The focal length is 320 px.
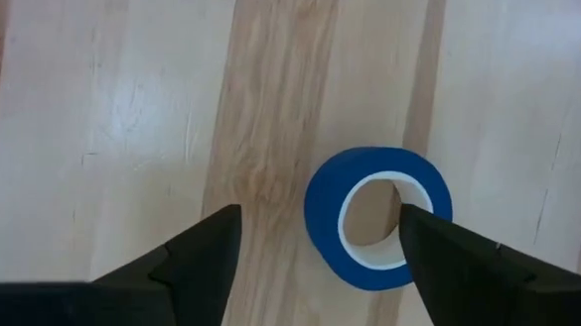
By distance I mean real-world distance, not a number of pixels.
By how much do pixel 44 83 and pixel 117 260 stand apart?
81 mm

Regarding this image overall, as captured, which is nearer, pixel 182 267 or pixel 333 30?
pixel 182 267

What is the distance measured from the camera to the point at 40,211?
136mm

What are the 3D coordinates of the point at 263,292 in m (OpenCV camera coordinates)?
(-0.013, 0.063, 0.155)

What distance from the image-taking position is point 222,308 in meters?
0.088

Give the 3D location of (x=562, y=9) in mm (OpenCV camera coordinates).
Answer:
(144, -81, 167)

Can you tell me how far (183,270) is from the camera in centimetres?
6.3

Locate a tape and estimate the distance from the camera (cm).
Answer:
(378, 220), 16.1 cm

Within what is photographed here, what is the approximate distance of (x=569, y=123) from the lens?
6.84 inches

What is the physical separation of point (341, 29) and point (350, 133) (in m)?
0.049

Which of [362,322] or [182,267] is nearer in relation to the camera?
[182,267]

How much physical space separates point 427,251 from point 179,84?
0.384 ft

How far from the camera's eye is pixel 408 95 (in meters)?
0.158

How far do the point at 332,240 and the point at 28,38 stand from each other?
0.149m

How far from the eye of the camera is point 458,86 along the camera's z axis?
161mm

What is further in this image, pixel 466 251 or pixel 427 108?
pixel 427 108

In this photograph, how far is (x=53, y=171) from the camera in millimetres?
136

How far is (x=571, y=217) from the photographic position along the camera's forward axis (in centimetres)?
17.9
